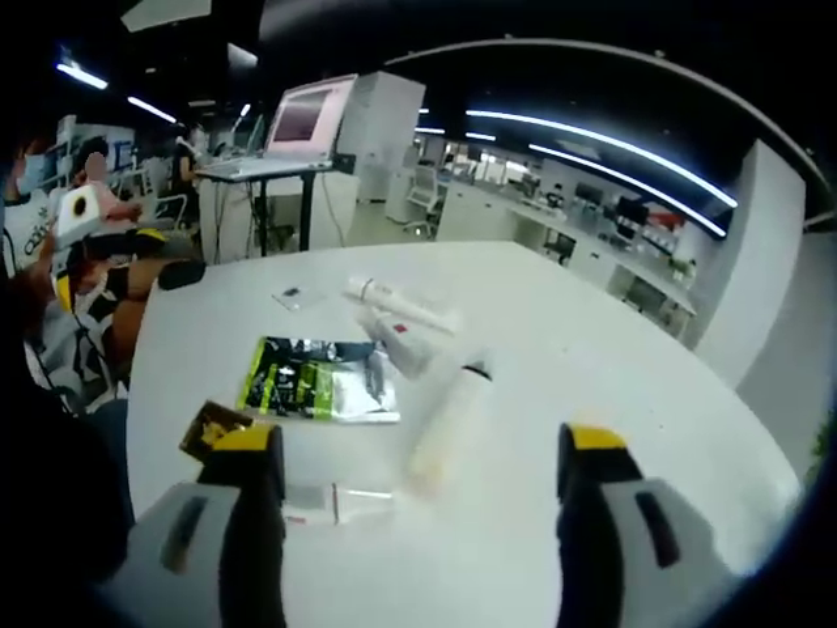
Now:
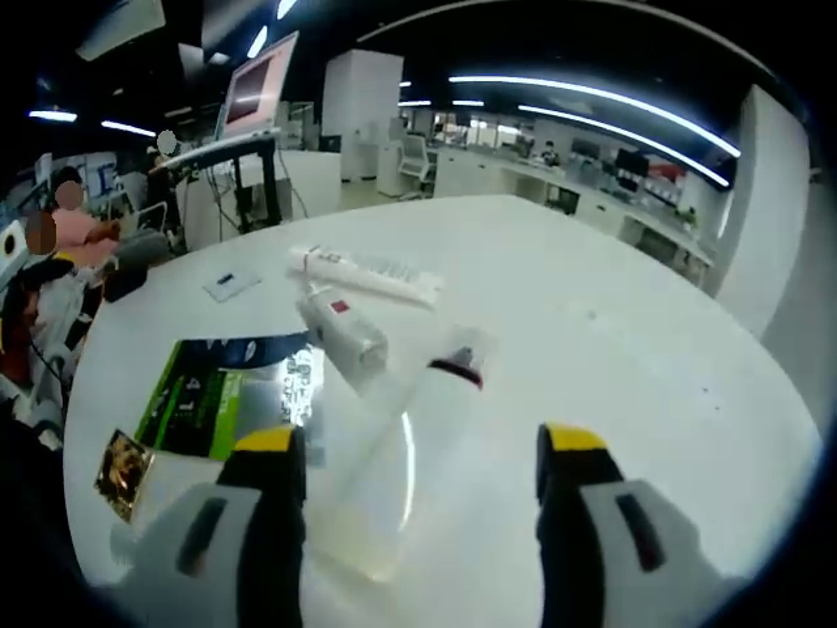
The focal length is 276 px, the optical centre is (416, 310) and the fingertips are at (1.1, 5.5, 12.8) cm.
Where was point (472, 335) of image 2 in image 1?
[484, 354]
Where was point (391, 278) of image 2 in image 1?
[429, 312]
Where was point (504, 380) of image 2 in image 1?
[504, 386]
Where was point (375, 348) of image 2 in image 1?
[427, 359]
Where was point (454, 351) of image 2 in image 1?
[473, 362]
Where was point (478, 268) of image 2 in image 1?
[487, 309]
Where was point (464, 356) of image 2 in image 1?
[482, 366]
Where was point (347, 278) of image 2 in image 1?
[397, 308]
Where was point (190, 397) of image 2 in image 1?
[287, 379]
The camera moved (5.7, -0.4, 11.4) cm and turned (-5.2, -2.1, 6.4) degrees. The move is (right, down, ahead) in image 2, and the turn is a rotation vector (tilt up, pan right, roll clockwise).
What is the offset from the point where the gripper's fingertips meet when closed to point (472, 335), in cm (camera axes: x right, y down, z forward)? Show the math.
Same point in image 1: (484, 354)
Lens distortion: too large to triangulate
Depth by eye ~ 24.2 cm
Right of the camera = (x - centre x) * depth / focal length = (472 - 416) * 24.2 / 276 = 4.9 cm
Down from the camera = (y - centre y) * depth / focal length = (335 - 310) * 24.2 / 276 = 2.2 cm
From the fingertips = (right, down, depth) - fingertips = (4.9, 2.2, 24.2) - (1.1, 5.5, 12.8) = (3.8, -3.3, 11.4) cm
Between the fingers? no
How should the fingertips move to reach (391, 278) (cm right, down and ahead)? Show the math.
Same point in image 1: (429, 312)
Lens distortion: small
With the camera's turn undone = (429, 312) rotated by (5.2, 2.1, -6.4) degrees = (438, 285)
Shift in x = 438 - 391 = 47 px
Pixels from centre = 438 - 416 = 22 px
Depth = (focal length * move right - pixels from centre * move ahead) / shift = (276 * 5.7 - 22 * 11.4) / 47 = (1573.2 - 250.8) / 47 = 1322.4 / 47 = 28.1 cm
Right of the camera = (x - centre x) * depth / focal length = (391 - 416) * 28.1 / 276 = -2.5 cm
Down from the camera = (y - centre y) * depth / focal length = (278 - 310) * 28.1 / 276 = -3.3 cm
From the fingertips = (right, down, depth) - fingertips = (-2.5, -3.3, 28.1) - (1.1, 5.5, 12.8) = (-3.6, -8.8, 15.3) cm
Between the fingers? no
